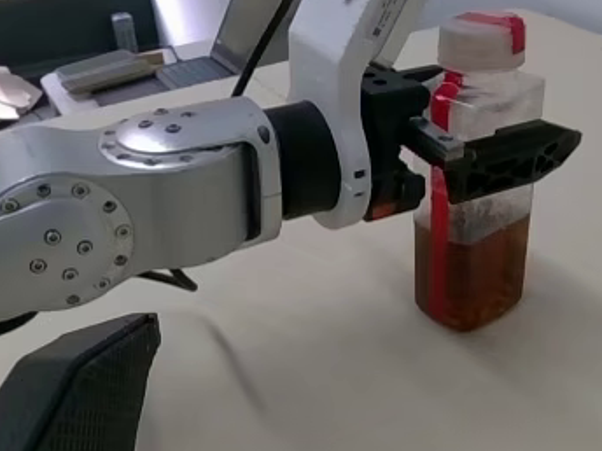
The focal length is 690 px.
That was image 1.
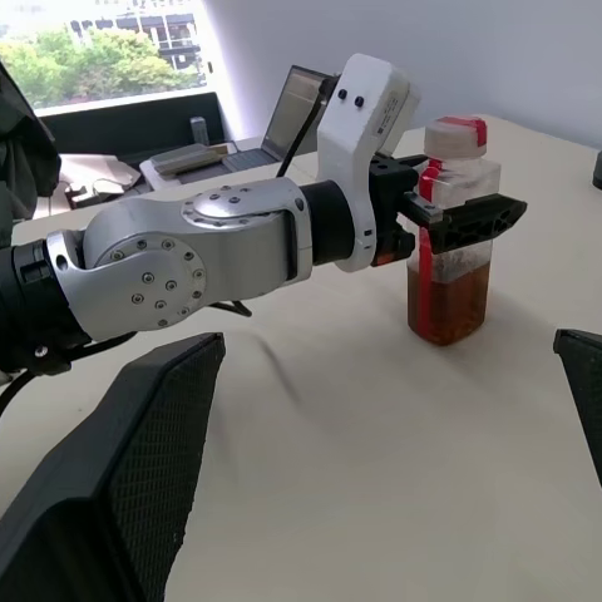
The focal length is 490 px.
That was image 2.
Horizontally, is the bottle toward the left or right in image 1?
right
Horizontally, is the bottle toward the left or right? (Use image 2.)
right
